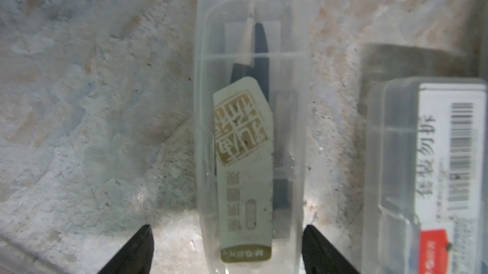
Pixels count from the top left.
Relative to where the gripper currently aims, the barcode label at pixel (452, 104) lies 9 centimeters right and 6 centimeters up.
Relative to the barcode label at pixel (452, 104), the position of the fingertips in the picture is lower.
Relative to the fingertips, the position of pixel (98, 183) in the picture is higher.
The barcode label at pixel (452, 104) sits 8 centimeters from the camera.
